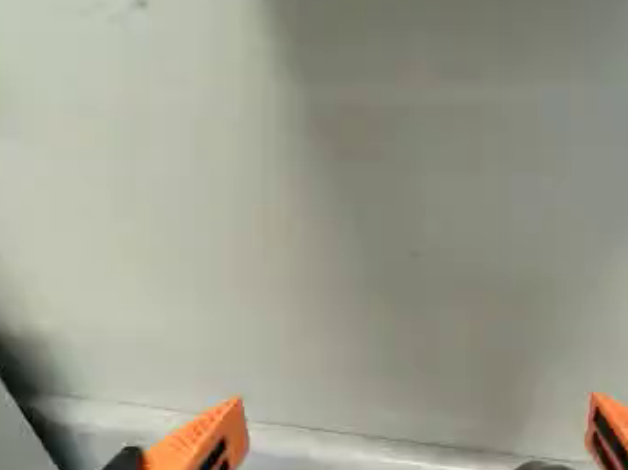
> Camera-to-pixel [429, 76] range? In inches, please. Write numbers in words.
eleven inches
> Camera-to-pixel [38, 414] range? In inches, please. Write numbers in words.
twenty-one inches
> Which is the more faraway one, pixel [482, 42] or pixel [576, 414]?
pixel [576, 414]
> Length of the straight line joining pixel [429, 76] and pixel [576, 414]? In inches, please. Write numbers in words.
twelve inches
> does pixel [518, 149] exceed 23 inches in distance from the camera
nope
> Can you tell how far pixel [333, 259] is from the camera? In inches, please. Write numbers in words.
fourteen inches
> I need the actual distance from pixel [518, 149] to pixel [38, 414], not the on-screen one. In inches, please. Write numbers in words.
twenty-three inches
